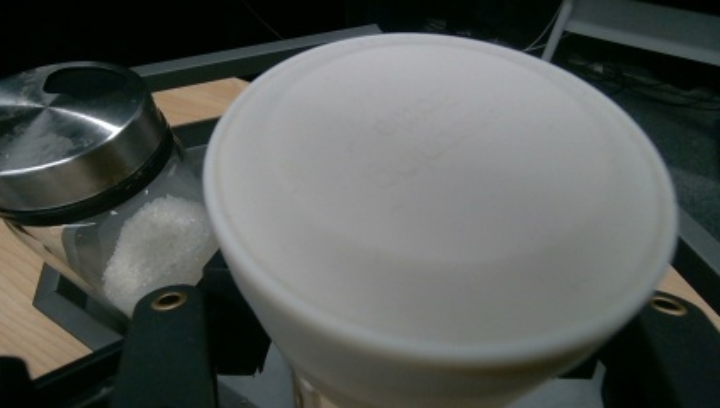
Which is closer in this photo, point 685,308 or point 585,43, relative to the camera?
point 685,308

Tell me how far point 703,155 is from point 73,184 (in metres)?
1.90

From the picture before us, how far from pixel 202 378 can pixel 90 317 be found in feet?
0.40

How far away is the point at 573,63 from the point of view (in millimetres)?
1794

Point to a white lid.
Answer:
(442, 196)

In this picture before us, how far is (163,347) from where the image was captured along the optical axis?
0.210ft

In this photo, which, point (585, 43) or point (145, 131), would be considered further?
point (585, 43)

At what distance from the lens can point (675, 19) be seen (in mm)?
1521

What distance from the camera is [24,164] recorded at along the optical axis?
88mm

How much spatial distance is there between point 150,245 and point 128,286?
0.02 m

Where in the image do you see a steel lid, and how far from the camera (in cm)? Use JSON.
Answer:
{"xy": [72, 128], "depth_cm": 9.6}

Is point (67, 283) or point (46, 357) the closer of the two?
point (67, 283)

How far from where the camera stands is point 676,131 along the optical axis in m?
1.48

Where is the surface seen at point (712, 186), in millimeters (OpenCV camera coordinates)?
(1233, -66, 1277)

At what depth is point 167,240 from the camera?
0.12 meters

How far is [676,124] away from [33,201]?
2017 mm

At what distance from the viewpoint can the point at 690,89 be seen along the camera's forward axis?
168.0 cm

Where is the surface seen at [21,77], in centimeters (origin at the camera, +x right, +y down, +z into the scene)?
(-10.2, -3.8, 11.0)

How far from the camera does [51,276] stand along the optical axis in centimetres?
16.0
